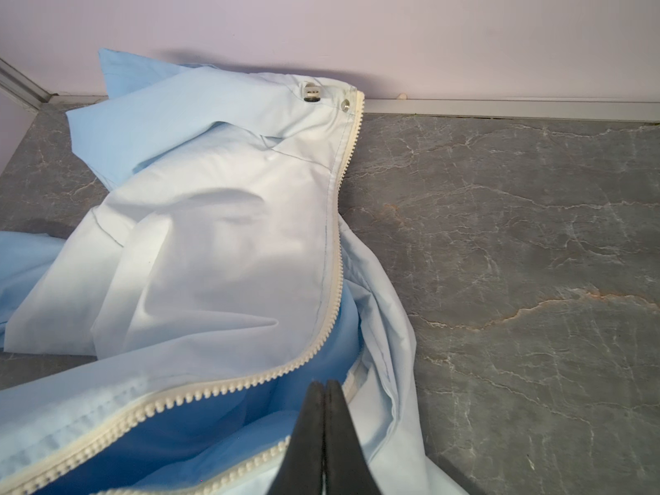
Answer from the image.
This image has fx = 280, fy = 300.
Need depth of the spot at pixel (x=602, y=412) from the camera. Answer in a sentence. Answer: The spot at pixel (x=602, y=412) lies at roughly 204 millimetres from the camera.
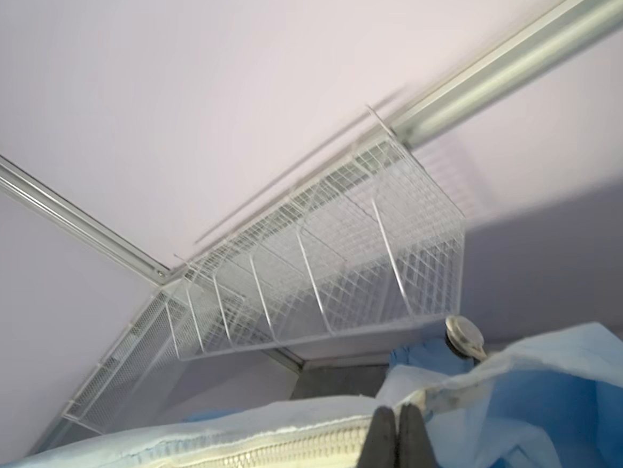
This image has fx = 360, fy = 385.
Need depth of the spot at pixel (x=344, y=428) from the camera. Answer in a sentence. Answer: The spot at pixel (x=344, y=428) lies at roughly 119 millimetres from the camera.
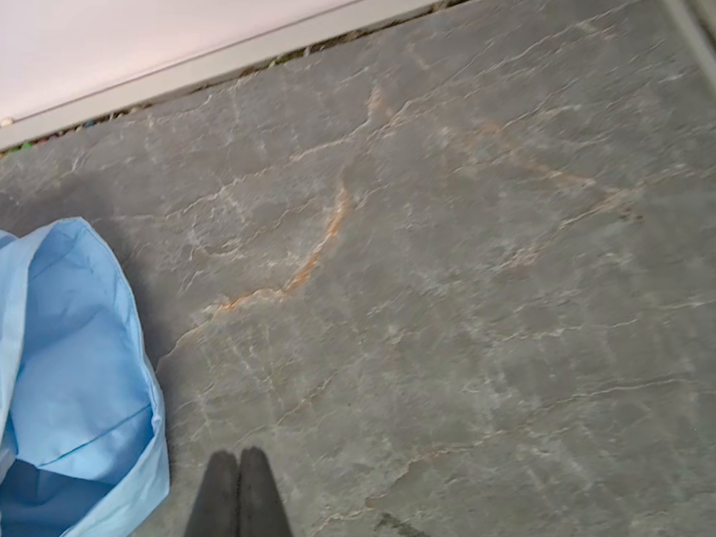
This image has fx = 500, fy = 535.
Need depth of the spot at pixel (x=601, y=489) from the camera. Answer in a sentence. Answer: The spot at pixel (x=601, y=489) lies at roughly 303 millimetres from the camera.
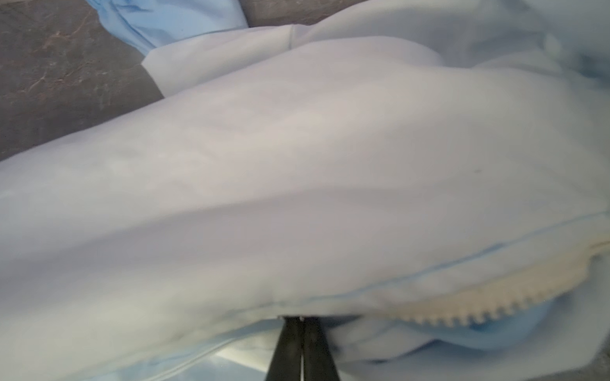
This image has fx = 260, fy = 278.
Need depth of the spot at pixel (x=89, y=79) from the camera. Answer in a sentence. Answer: The spot at pixel (x=89, y=79) lies at roughly 339 millimetres from the camera.
